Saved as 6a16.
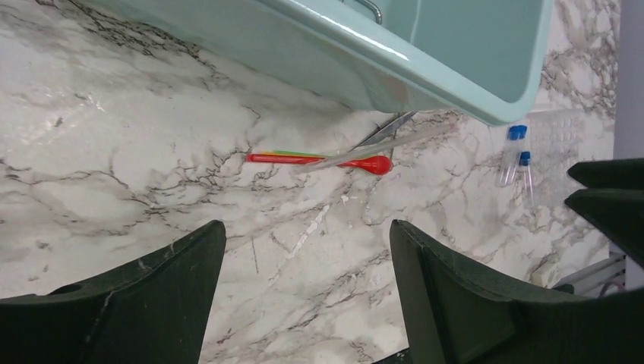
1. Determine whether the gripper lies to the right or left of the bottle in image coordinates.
left
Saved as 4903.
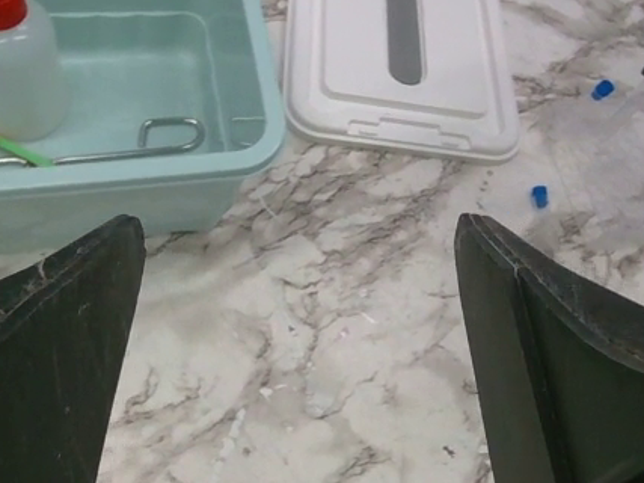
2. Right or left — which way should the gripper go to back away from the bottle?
right
